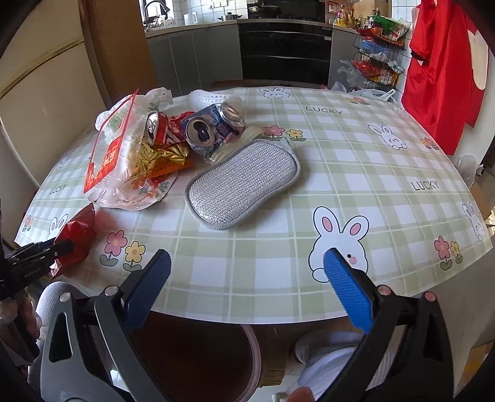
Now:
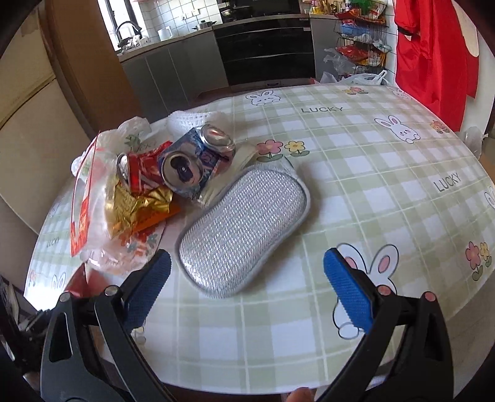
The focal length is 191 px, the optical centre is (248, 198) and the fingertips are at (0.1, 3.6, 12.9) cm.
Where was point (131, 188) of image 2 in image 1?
[155, 140]
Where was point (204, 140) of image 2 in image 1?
[222, 114]
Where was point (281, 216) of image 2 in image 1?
[275, 177]
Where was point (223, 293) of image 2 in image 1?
[221, 225]
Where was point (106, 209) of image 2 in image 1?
[130, 153]
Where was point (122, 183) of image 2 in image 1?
[146, 137]
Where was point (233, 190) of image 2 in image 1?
[240, 154]
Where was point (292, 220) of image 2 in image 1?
[283, 181]
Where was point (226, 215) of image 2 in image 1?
[232, 170]
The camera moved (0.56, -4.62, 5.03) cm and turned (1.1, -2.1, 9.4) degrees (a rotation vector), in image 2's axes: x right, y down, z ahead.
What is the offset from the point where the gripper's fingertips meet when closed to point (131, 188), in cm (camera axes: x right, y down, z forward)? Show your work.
Match in image 1: (155, 140)
Lens distortion: too large to triangulate
Estimated depth ≈ 20.1 cm
Right of the camera ≈ -14.3 cm
Down from the camera ≈ -1.2 cm
From the fingertips = (right, down, depth) - fingertips = (-14.3, -1.2, 20.1) - (0.1, 3.6, 12.9) = (-14.4, -4.8, 7.2) cm
Would closing now pinch that exact spot? no
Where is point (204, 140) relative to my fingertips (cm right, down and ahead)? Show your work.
Match in image 1: (222, 114)
Lens distortion: too large to triangulate
Estimated depth ≈ 24.6 cm
Right of the camera ≈ -5.9 cm
Down from the camera ≈ -7.9 cm
From the fingertips = (right, down, depth) - fingertips = (-5.9, -7.9, 24.6) - (0.1, 3.6, 12.9) = (-6.0, -11.5, 11.7) cm
Would closing now pinch that exact spot? no
